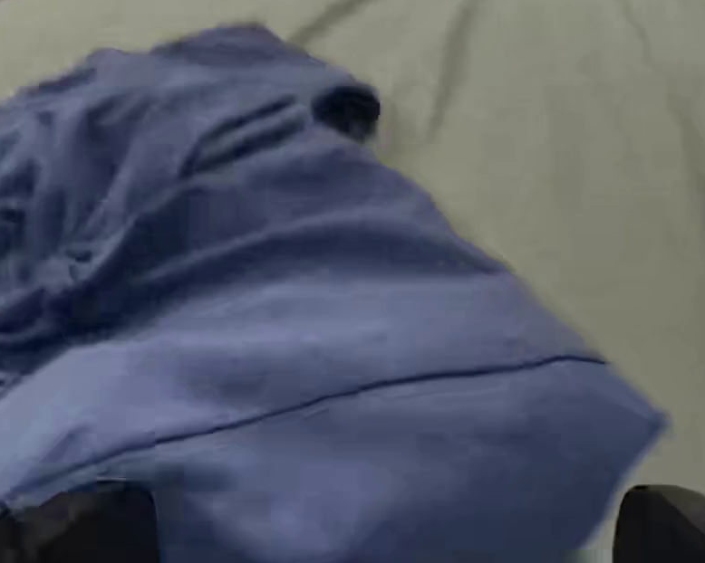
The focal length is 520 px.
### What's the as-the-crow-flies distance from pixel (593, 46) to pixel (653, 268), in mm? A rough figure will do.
around 179 mm

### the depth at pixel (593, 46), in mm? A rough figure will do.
around 269 mm

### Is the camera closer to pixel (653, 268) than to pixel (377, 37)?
yes

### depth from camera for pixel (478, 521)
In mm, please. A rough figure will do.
around 112 mm

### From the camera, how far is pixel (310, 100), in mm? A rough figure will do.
around 217 mm

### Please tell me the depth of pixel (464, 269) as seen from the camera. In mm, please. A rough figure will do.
around 157 mm

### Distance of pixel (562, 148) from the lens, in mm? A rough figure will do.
around 212 mm

